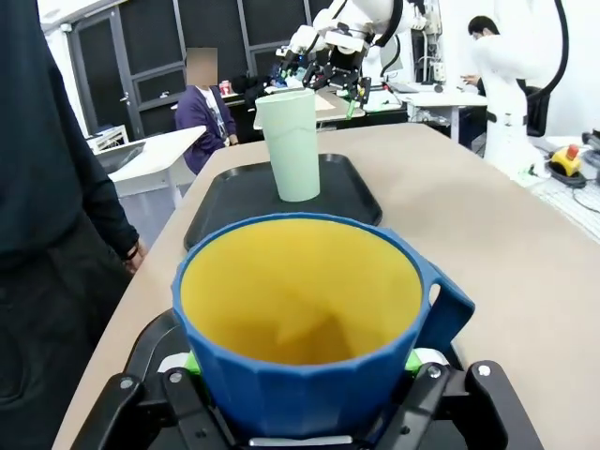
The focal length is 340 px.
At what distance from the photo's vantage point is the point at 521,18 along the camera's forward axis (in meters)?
0.56

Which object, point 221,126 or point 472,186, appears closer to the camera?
point 472,186

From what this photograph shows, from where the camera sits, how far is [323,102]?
2.10 m

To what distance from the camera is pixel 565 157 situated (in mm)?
769

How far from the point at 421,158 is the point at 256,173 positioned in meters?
0.33

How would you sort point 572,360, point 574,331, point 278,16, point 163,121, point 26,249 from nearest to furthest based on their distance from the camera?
point 572,360, point 574,331, point 26,249, point 278,16, point 163,121

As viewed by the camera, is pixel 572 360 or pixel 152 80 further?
pixel 152 80

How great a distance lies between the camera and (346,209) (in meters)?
0.47

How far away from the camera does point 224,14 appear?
3769mm

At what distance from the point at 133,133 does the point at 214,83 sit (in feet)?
9.17

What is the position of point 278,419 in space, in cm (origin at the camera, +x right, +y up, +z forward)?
(-0.5, -5.1, 8.2)

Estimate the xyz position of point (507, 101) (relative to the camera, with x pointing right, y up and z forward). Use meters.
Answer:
(0.526, 0.325, 0.701)

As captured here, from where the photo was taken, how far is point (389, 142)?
2.513 ft

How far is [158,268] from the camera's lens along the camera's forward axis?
397mm

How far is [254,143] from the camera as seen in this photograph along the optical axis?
85.2 cm

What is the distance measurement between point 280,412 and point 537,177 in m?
0.94

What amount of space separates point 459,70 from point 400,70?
1.16 m

